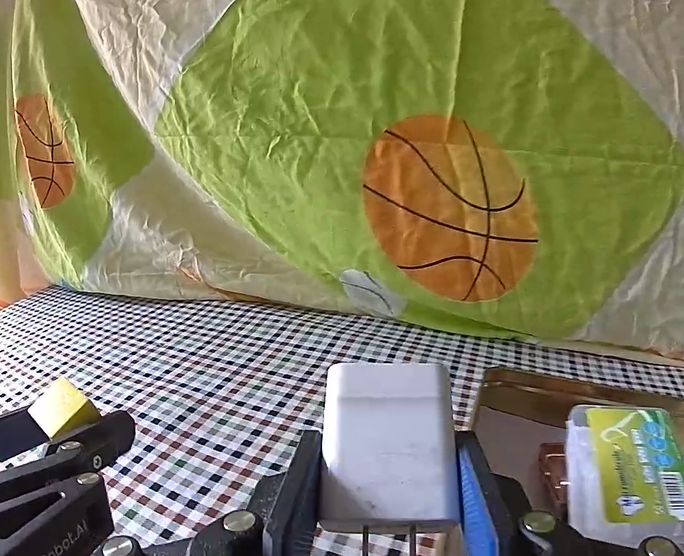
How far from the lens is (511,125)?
306mm

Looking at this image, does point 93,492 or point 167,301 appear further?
point 167,301

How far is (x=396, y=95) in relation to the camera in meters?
0.32

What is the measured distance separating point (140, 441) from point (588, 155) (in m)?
0.40

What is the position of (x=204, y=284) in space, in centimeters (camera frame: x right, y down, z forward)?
(-15.6, 0.4, 45.6)

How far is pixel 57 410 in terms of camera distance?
0.14 m

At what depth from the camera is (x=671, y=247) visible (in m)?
0.29

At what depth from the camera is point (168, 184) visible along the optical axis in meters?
0.43

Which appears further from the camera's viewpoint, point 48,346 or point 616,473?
point 48,346

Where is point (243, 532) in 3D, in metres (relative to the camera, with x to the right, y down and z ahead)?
(-0.021, 0.049, 0.069)

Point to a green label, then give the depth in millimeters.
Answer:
[632, 471], 115 millimeters

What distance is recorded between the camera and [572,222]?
1.028 ft

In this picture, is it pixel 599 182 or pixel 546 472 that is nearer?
pixel 546 472

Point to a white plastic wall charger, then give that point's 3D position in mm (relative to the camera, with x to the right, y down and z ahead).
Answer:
(390, 451), at (12, 44, 100)

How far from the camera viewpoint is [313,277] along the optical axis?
0.42 metres

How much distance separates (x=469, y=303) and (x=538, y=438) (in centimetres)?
15.4

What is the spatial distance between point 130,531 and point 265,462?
9.4cm

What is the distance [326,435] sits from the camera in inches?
4.21

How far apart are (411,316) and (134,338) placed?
0.28 meters
